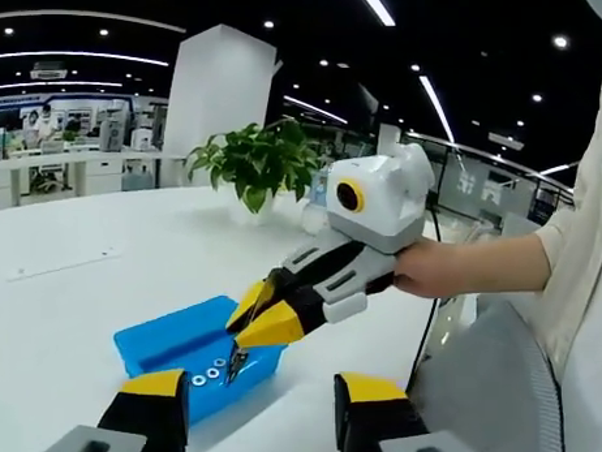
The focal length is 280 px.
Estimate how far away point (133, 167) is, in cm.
357.5
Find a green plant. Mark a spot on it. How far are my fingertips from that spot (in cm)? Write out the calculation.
Where the fingertips would meet: at (273, 368), depth ≈ 11.6 cm
Green plant: at (266, 159), depth ≈ 70.8 cm
Ahead = object depth − fingertip depth = 70.8 − 11.6 = 59.2 cm
Right of the fingertips ≈ -0.1 cm
Down from the fingertips ≈ -27.1 cm
Straight-line distance = √(ahead² + right² + down²) = √(59.2² + (-0.1)² + (-27.1)²) = 65.1 cm
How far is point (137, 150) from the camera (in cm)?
293.7
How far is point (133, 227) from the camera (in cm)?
68.8
